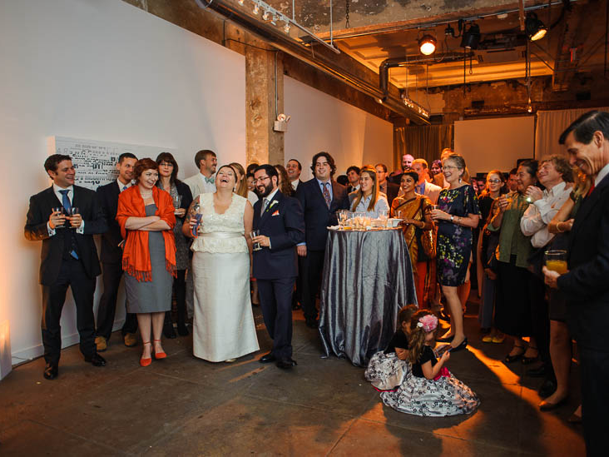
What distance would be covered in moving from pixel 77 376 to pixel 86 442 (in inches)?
42.8

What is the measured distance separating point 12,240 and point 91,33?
2.08 m

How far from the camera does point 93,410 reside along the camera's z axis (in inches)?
118

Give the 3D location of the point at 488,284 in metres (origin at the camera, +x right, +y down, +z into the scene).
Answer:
(1.67, 0.50, 4.12)

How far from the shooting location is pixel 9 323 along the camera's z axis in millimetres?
3828

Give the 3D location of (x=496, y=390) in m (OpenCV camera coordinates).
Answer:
(1.35, 1.14, 3.19)

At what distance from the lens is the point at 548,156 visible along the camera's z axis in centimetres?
334

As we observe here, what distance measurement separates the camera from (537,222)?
125 inches

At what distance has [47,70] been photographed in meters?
4.08

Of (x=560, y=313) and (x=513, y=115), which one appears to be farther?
(x=513, y=115)

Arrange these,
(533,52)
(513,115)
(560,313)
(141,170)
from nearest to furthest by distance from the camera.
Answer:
(560,313) < (141,170) < (533,52) < (513,115)

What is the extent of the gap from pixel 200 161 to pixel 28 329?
2.32 metres

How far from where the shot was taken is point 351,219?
12.6ft

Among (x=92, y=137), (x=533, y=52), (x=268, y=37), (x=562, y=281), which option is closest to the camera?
(x=562, y=281)

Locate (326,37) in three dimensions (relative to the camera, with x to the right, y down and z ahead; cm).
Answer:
(32, -270, 650)

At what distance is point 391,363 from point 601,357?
1.62m

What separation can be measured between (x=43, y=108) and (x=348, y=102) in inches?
302

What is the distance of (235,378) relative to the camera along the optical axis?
11.4ft

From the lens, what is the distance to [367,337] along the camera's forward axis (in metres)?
3.67

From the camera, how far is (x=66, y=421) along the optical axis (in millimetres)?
2851

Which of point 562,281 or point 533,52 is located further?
point 533,52

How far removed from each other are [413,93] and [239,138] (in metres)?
9.32

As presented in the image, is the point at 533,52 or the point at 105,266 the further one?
the point at 533,52
